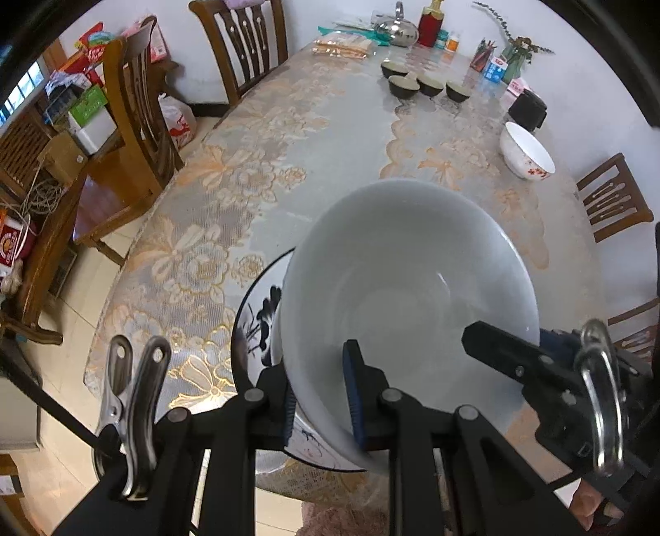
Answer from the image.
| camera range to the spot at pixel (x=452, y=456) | 5.6 centimetres |
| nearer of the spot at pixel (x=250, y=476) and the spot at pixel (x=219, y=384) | The spot at pixel (x=250, y=476) |
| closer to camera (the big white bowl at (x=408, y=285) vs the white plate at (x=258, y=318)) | The big white bowl |
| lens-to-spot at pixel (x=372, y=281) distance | 13.5 centimetres |
